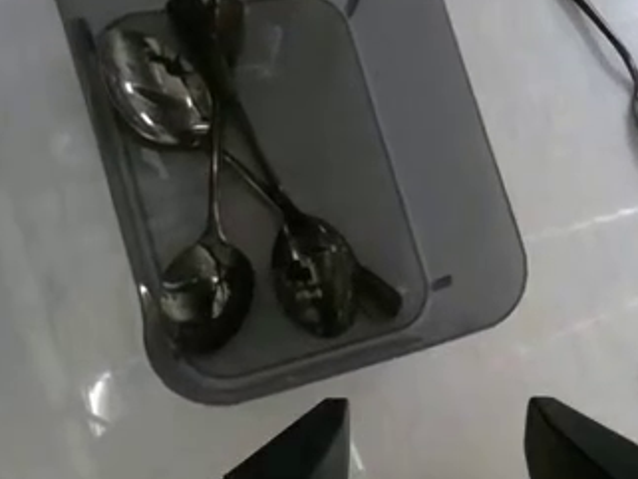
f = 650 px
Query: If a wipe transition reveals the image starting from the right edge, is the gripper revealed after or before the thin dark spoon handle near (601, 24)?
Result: after
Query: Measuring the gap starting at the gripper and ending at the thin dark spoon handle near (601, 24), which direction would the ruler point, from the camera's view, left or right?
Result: right
